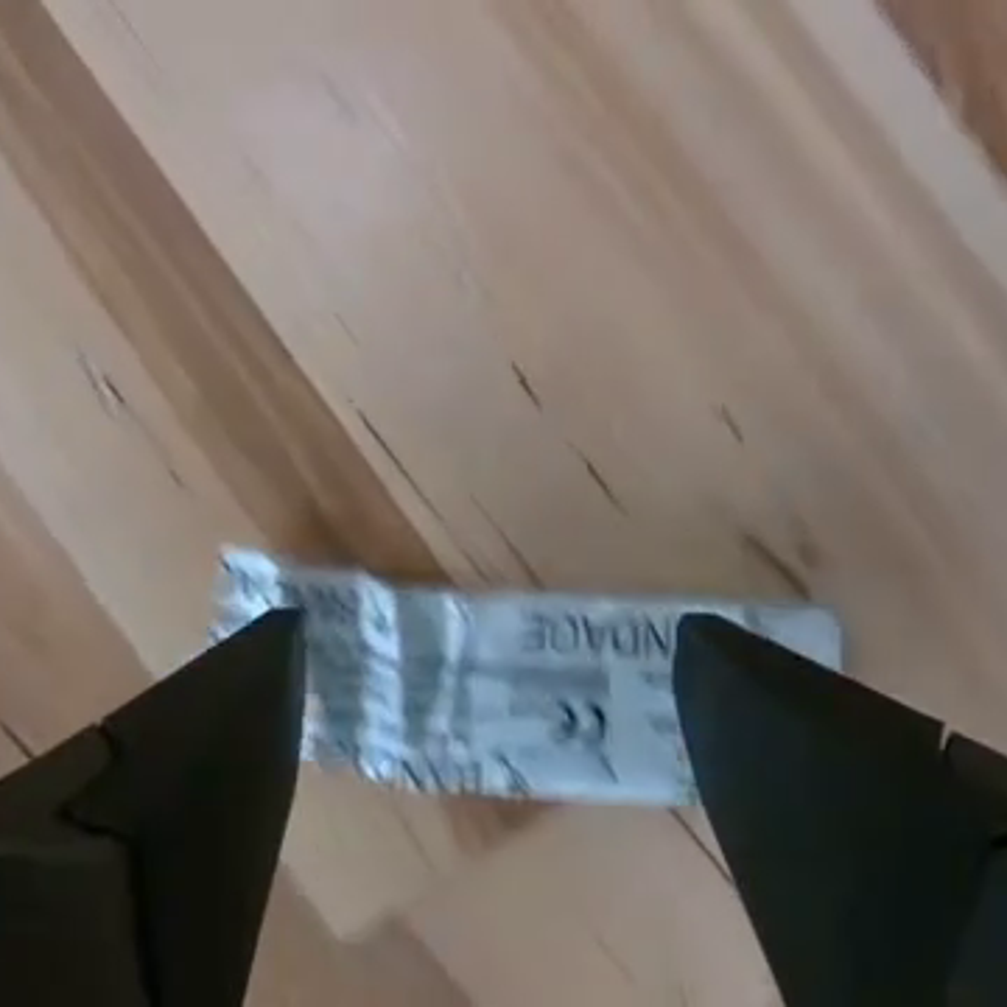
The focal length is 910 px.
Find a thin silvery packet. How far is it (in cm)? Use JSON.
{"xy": [493, 695], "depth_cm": 12.5}
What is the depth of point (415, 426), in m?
0.125
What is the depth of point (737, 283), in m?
0.120
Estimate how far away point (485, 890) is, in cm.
12.7
